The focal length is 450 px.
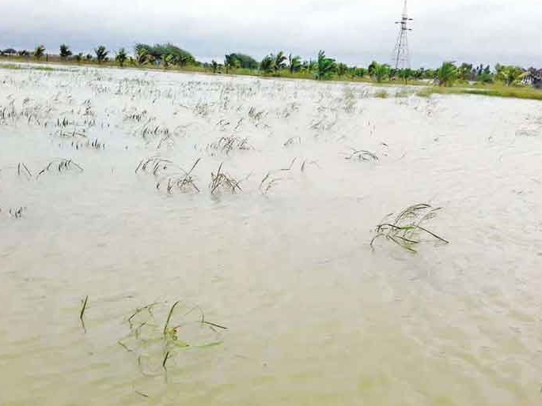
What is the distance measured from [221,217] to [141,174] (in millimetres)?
1593

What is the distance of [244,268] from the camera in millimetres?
3010

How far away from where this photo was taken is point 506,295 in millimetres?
2766

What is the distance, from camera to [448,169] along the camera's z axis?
6.03 metres

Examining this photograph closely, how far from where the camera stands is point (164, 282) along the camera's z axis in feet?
9.07

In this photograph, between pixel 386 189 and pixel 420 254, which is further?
pixel 386 189

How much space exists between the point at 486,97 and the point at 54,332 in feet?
89.4

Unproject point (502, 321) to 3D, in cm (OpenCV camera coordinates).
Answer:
(130, 66, 249)

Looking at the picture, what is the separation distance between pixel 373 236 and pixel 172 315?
188 cm

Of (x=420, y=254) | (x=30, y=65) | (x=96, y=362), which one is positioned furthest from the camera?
(x=30, y=65)

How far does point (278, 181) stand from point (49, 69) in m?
26.0

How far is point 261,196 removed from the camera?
458 centimetres

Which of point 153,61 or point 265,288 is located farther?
point 153,61

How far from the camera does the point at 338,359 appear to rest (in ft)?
6.93

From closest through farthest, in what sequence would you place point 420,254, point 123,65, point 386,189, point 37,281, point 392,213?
point 37,281
point 420,254
point 392,213
point 386,189
point 123,65

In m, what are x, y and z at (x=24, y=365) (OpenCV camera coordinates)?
(-1.07, 0.71, 1.99)

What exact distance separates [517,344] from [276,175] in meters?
3.49

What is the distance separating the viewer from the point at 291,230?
371 centimetres

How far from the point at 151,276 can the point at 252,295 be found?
0.66 metres

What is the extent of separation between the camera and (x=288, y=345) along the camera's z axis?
2201 mm

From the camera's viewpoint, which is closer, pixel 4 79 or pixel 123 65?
pixel 4 79

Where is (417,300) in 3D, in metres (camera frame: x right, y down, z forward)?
(0.89, 0.59, 2.70)

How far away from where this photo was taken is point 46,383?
188 cm
